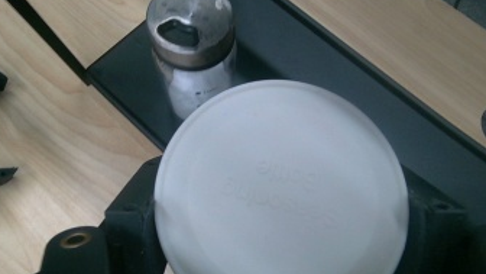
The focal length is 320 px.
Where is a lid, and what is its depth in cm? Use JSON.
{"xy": [282, 206], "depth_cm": 7.6}
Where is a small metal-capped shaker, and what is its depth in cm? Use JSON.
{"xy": [190, 22], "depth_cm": 20.1}
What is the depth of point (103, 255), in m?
0.06
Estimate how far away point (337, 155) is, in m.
0.08
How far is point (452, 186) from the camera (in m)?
0.29
